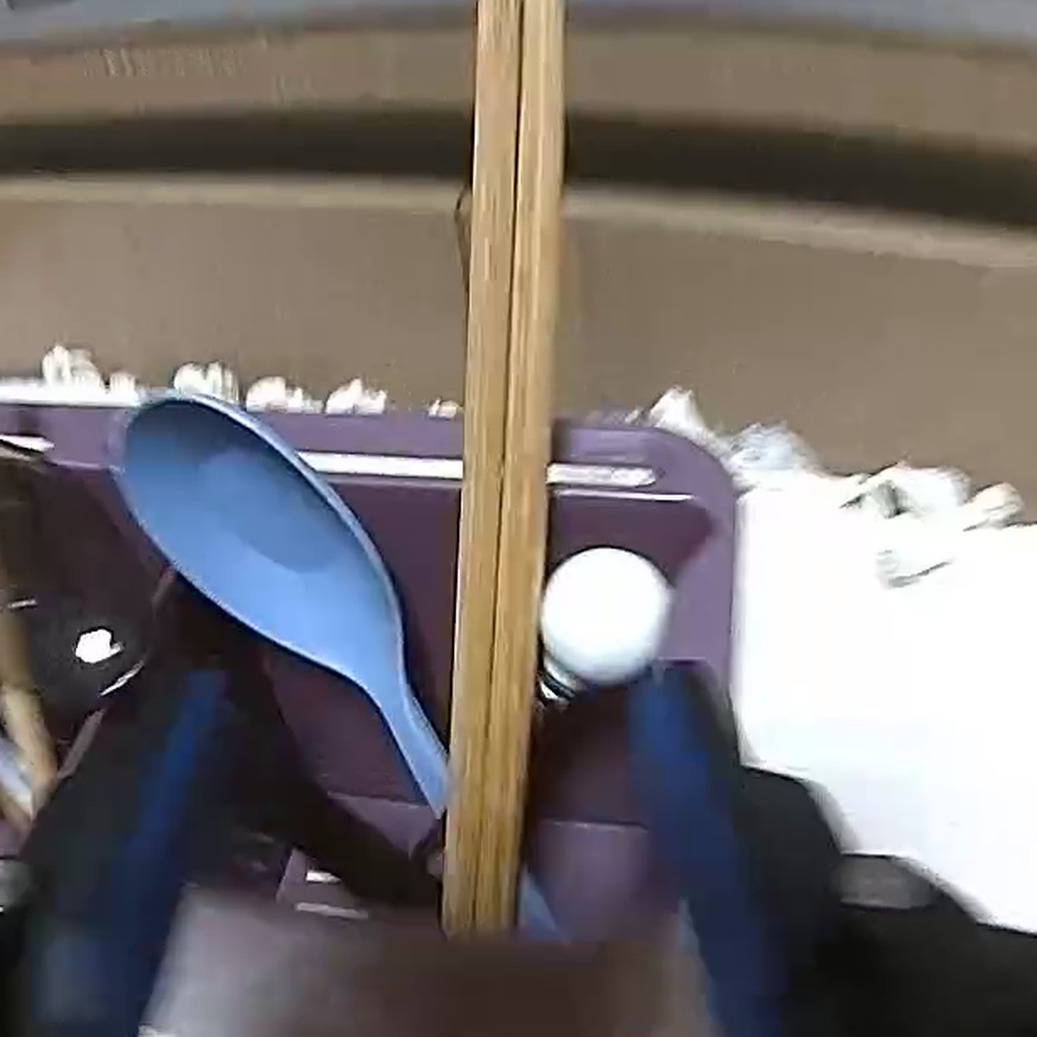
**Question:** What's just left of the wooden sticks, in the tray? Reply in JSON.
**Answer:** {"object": "blue spoon"}

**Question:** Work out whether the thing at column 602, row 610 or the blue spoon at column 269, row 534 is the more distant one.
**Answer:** blue spoon

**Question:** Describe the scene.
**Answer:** A purple tray holding several items, including a blue spoon and a round white object, sits on a white cloth with a fringed edge. A pair of long wooden sticks runs down the middle of the view, and dark gripper fingers with blue strips reach in from below. Beyond the cloth is a brown surface.

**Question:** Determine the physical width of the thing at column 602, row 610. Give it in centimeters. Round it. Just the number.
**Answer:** 2

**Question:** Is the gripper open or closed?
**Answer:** It's open.

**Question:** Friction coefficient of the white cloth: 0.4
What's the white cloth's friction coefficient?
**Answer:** 0.4

